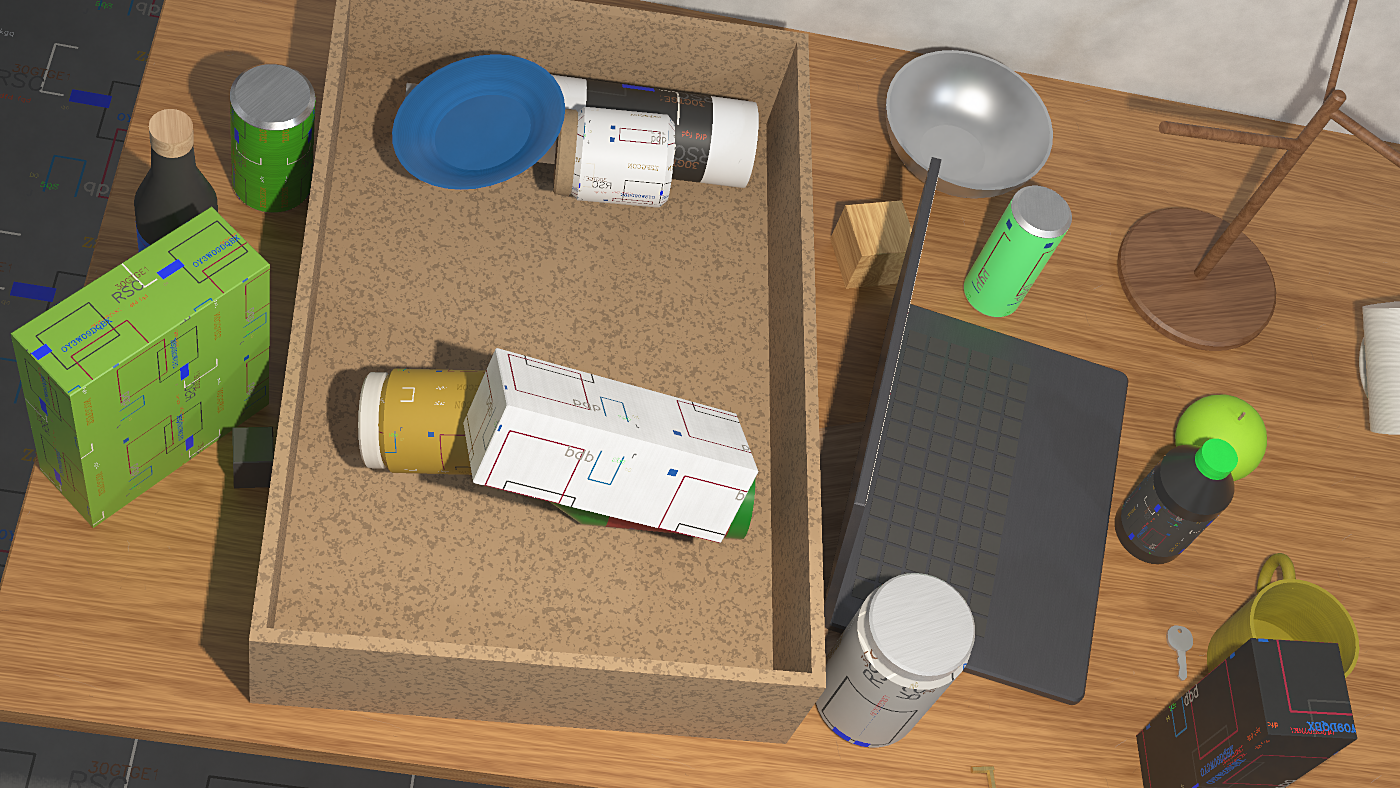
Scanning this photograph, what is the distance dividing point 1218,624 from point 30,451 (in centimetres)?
147.4

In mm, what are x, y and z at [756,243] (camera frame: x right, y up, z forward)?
(50, 132, 1656)

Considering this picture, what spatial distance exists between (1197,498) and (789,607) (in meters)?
0.34

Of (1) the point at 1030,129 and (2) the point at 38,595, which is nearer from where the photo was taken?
(2) the point at 38,595

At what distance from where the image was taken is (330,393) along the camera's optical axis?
1500 mm

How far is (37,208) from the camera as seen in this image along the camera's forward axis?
249.4cm

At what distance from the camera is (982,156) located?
5.759 ft

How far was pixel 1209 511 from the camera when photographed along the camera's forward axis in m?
1.50

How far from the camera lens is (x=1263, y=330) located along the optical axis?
172.5 cm

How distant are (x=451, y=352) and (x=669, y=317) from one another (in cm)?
18.9

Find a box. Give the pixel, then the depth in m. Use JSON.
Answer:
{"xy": [607, 447], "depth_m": 1.314}

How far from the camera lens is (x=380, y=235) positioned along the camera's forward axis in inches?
62.30

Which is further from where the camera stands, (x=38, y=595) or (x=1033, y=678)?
(x=1033, y=678)

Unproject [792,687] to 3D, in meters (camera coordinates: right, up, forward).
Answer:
(0.065, -0.207, 1.332)

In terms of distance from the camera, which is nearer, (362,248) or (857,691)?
(857,691)

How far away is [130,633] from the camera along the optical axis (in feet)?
4.51

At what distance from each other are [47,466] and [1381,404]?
106.5 cm

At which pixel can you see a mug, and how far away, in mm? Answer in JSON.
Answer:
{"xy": [1381, 366], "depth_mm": 1562}

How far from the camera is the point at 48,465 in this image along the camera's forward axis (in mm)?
1393
